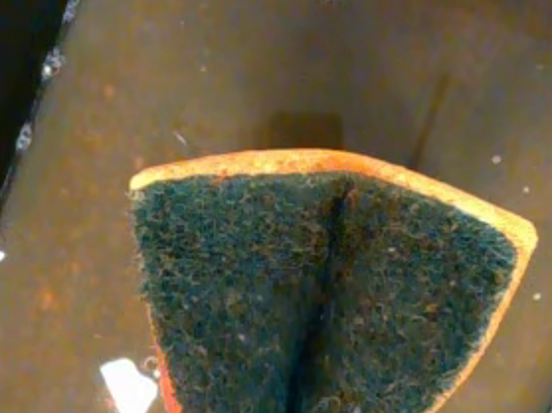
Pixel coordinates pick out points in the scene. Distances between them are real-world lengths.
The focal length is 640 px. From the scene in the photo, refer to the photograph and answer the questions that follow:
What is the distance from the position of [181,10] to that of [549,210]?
0.117 metres

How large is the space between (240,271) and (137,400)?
11.8 cm

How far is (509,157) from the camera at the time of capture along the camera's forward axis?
0.590 feet

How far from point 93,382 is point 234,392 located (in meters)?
0.120

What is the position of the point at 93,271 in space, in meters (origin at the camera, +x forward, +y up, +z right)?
(0.185, -0.019, -0.052)

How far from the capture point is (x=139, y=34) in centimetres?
17.9

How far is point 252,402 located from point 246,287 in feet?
0.050

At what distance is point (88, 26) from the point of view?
179 millimetres

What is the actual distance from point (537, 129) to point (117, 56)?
11.8 centimetres

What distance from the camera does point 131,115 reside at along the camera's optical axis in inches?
7.11

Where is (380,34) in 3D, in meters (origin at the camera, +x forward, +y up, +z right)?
(0.177, 0.047, 0.029)

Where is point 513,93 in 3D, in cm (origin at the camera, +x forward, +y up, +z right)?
(17.8, 3.1, 6.6)

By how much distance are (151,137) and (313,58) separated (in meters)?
0.050

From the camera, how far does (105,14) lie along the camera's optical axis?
0.585 feet

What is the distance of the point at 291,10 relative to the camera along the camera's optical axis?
17.7cm

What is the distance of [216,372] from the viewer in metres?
0.083

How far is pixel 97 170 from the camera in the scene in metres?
0.182

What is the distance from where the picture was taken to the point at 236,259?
0.087 meters
